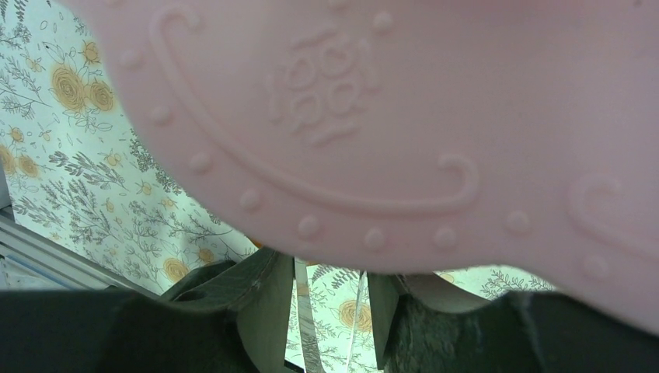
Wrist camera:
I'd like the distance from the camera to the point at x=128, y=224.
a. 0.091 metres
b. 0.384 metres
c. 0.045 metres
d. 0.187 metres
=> b. 0.384 metres
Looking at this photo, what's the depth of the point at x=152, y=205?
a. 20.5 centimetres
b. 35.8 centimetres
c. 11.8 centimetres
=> b. 35.8 centimetres
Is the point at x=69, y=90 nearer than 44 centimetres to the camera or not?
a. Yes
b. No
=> a. Yes
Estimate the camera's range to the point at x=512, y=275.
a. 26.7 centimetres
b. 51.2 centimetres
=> a. 26.7 centimetres
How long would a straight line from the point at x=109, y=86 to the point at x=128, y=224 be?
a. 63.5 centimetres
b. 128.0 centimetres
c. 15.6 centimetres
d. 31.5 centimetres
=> c. 15.6 centimetres
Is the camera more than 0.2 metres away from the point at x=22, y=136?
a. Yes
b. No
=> a. Yes
